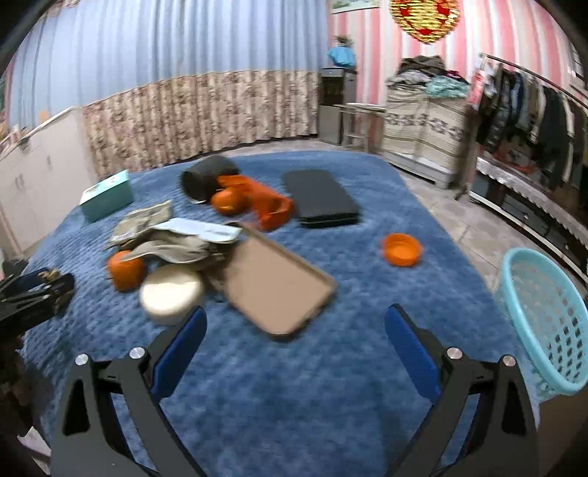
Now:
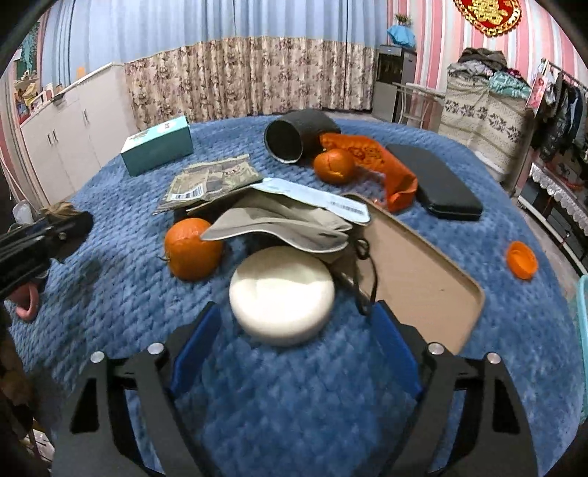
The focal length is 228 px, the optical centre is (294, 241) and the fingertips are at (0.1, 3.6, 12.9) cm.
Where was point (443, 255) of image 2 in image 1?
[295, 257]
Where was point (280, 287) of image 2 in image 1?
[166, 287]
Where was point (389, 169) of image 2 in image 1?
[258, 197]
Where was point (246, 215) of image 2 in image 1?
[150, 245]
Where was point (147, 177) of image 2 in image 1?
[101, 224]
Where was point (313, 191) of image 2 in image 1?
[199, 224]
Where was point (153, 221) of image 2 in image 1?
[105, 256]
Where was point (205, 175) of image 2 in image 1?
[137, 220]
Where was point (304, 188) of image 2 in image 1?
[193, 223]
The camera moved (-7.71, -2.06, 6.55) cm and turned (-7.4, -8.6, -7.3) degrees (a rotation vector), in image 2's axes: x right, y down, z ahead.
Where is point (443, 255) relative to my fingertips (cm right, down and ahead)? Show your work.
Same point in image 1: (295, 257)
Lens distortion: too large to triangulate
Estimated depth ≈ 14.3 cm
Right of the camera ≈ 11.0 cm
Down from the camera ≈ 1.1 cm
From the fingertips = (right, down, depth) − fingertips = (11.0, 1.1, 14.3) − (0.1, 3.6, 12.9) = (10.9, -2.5, 1.4) cm
Would the fingertips close on that exact spot? no
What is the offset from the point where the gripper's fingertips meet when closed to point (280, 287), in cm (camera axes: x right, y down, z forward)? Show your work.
Same point in image 1: (166, 287)
Lens distortion: too large to triangulate
Estimated depth ≈ 12.0 cm
Right of the camera = (x − centre x) × depth ÷ focal length = (280 − 294) × 12.0 ÷ 228 = -0.7 cm
Down from the camera = (y − centre y) × depth ÷ focal length = (287 − 241) × 12.0 ÷ 228 = 2.4 cm
From the fingertips = (right, down, depth) − fingertips = (-0.7, 2.4, 12.0) − (0.1, 3.6, 12.9) = (-0.8, -1.2, -0.9) cm
Would the fingertips close on that exact spot? maybe
